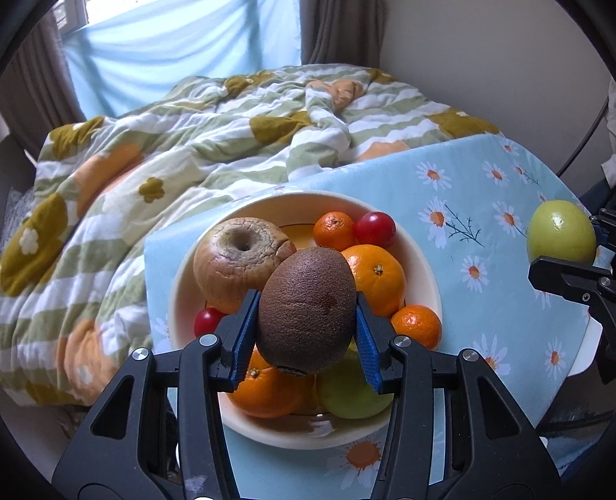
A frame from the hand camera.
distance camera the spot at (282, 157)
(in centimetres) The spot at (282, 157) sits about 54.1 centimetres away.
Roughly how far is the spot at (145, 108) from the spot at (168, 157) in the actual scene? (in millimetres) Around 609 millimetres, point to point.
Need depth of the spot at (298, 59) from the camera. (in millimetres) It's roughly 1160 millimetres from the lens.
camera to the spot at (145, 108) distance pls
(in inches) Estimated at 30.7 inches.
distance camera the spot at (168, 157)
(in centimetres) It's 49.7 centimetres away.
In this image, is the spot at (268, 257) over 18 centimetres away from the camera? no
